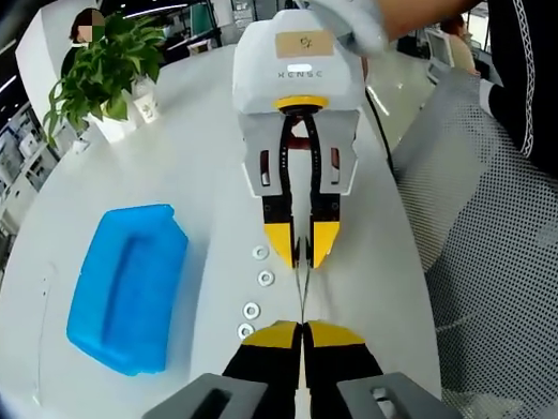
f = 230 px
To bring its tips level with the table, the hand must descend 7cm.
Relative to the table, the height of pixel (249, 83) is 16cm.
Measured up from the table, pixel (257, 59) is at 17cm.
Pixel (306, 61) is 17cm above the table.
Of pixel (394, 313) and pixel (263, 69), pixel (263, 69) is higher.
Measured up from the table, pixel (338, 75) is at 16cm.
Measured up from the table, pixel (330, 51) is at 17cm.
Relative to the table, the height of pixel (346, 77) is 16cm.
